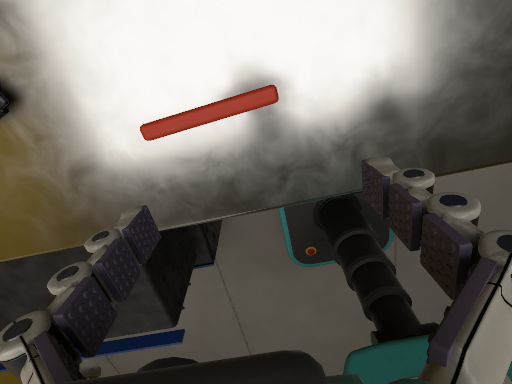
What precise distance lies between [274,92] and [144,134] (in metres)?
0.171

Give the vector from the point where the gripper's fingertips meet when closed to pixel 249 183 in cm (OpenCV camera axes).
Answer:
(-0.9, -1.7, 24.1)

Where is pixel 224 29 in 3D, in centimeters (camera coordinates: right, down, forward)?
(-3.5, -18.2, 30.5)

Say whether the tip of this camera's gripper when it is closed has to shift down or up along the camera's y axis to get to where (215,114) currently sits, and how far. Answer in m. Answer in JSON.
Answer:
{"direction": "up", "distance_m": 0.100}

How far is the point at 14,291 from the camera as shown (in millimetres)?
658

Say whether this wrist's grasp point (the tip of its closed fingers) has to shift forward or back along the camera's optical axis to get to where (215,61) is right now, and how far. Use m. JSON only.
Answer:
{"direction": "forward", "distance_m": 0.169}

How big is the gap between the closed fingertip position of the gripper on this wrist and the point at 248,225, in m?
1.299

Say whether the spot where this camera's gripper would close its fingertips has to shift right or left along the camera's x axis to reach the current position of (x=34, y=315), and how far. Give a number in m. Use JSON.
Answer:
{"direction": "left", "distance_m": 0.070}

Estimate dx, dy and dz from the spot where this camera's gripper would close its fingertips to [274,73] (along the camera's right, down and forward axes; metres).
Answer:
(0.023, -0.147, 0.176)

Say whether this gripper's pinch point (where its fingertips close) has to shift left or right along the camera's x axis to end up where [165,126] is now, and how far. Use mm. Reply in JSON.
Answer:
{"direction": "left", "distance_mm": 113}

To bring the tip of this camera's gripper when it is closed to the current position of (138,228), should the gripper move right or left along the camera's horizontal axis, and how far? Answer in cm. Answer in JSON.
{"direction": "left", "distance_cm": 5.8}

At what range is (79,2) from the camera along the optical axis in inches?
11.51

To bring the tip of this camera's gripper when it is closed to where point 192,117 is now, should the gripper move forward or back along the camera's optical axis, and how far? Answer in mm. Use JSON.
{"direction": "forward", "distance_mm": 185}

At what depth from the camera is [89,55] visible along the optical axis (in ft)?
1.034

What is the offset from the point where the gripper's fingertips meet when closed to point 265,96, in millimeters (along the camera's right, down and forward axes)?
(12, -119, 175)

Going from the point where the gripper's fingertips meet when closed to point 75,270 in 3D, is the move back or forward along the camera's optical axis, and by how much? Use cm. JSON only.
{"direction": "back", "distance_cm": 4.5}

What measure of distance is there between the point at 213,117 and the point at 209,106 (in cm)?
1.4

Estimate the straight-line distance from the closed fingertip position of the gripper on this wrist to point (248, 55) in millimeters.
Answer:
234

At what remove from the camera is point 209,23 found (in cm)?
30.2
